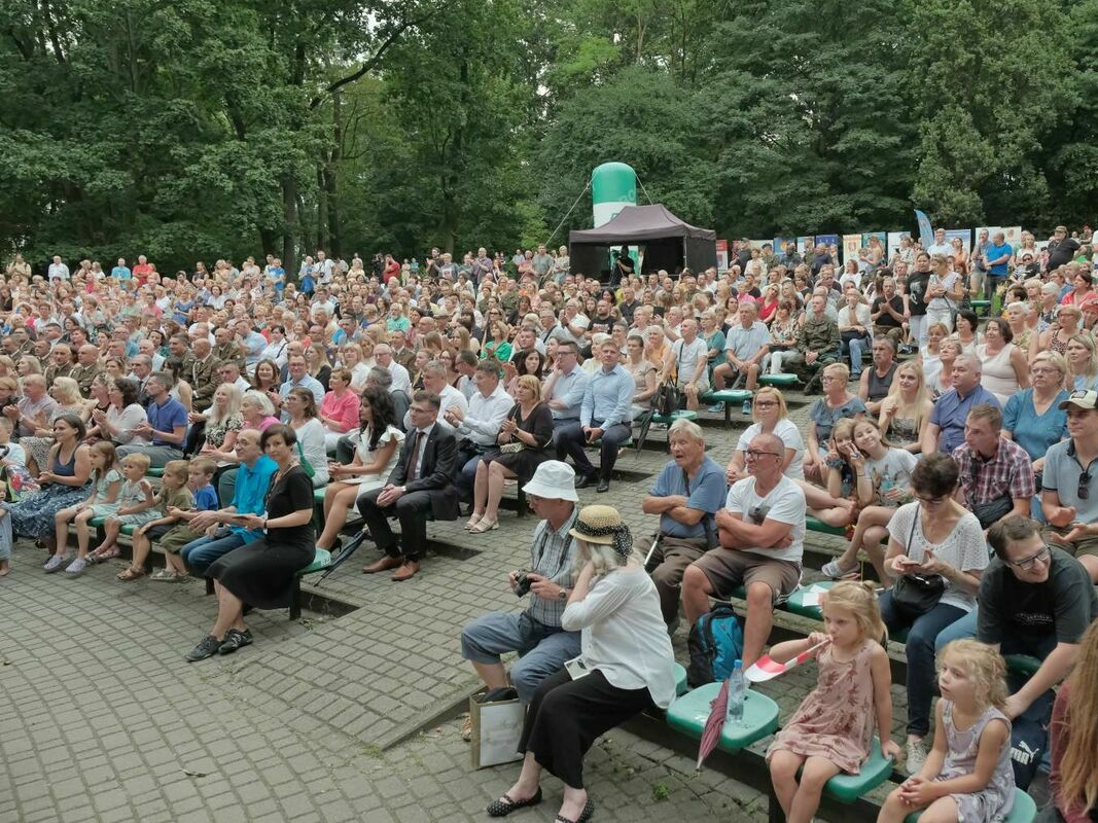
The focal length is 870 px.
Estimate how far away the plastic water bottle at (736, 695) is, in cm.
391.8
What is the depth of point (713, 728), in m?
3.719
